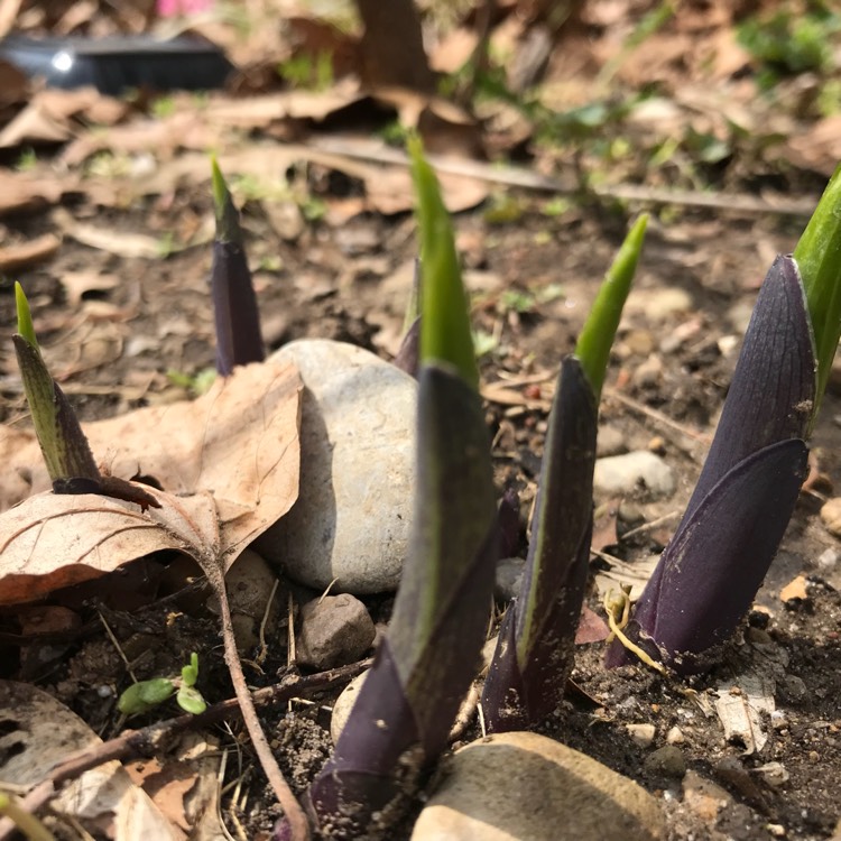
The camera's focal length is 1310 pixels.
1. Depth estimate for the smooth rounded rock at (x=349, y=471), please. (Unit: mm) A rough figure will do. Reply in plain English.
It's 285 mm away.
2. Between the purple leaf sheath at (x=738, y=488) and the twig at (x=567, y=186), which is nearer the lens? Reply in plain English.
That would be the purple leaf sheath.
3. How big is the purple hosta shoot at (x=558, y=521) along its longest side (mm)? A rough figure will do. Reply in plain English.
88 mm or so.
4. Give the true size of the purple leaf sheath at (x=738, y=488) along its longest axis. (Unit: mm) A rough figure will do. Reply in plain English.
I make the purple leaf sheath at (x=738, y=488) about 76 mm.
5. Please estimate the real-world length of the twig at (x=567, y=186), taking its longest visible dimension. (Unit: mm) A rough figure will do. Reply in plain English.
I'd say 187 mm.
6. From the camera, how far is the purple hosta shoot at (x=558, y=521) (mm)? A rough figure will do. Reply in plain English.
Roughly 215 mm.
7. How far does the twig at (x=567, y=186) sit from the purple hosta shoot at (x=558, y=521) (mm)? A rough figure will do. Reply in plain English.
About 286 mm apart.
